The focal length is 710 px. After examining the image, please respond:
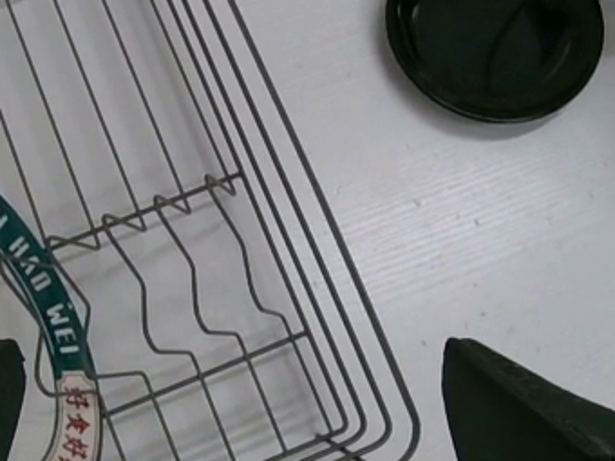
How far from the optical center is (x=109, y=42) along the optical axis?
491 mm

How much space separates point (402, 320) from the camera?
1.502 feet

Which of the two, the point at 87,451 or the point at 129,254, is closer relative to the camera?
the point at 87,451

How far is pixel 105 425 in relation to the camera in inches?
16.62

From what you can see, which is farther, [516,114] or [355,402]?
[516,114]

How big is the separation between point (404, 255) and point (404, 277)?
0.014m

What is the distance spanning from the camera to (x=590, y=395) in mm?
455

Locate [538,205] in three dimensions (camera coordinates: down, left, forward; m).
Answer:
(-0.016, -0.153, 0.487)

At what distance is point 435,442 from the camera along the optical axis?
0.439 m

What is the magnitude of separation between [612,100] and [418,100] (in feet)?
0.444

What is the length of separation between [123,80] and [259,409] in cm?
24.0

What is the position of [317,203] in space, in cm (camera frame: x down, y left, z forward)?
(-1.7, -0.6, 47.4)

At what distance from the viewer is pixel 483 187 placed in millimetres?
487

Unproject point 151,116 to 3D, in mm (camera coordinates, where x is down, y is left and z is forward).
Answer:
(-76, 106, 476)

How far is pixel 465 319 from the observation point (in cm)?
46.2

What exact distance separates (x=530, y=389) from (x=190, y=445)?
13.71 inches

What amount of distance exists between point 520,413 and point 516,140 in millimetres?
414

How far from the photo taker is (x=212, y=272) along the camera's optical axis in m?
0.455

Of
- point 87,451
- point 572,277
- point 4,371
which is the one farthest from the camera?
point 572,277

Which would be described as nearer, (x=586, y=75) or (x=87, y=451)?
(x=87, y=451)

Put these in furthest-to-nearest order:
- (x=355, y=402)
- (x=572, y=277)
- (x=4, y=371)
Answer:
(x=572, y=277)
(x=355, y=402)
(x=4, y=371)

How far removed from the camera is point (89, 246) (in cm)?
44.0

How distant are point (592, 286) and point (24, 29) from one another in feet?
1.384
